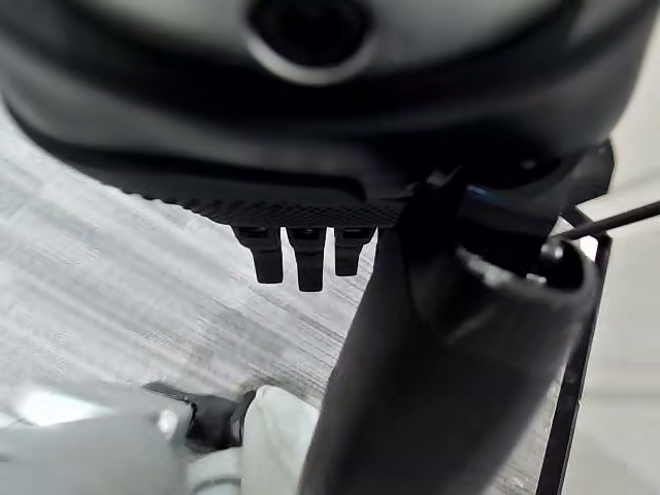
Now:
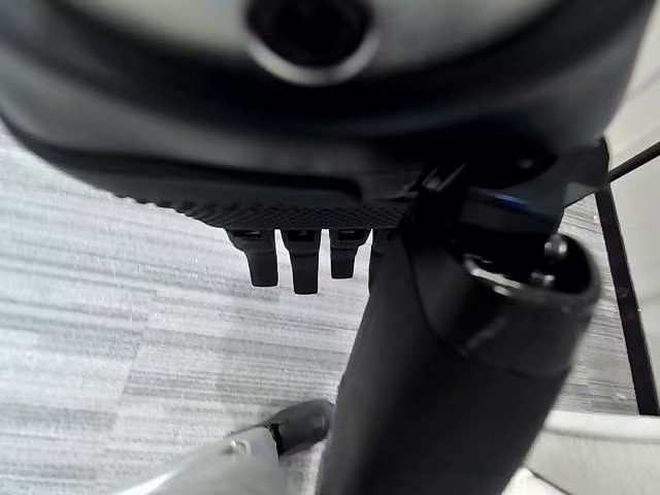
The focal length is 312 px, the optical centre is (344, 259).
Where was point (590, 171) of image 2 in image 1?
on the gripper
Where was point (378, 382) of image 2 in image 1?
on the gripper
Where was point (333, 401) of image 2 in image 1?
[144, 330]
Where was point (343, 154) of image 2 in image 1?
on the gripper
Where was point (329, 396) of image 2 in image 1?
[142, 323]
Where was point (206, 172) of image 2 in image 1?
on the gripper
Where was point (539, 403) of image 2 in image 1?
on the gripper
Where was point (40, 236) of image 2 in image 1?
out of view
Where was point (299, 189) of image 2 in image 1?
on the gripper
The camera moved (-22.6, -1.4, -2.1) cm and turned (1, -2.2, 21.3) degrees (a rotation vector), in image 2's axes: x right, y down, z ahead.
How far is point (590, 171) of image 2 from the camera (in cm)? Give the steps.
Match in image 1: it moves with the camera, so can't triangulate
Depth by eye: about 7.1 cm
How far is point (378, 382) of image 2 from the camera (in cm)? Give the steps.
Match in image 1: it moves with the camera, so can't triangulate
Depth by eye: about 8.2 cm
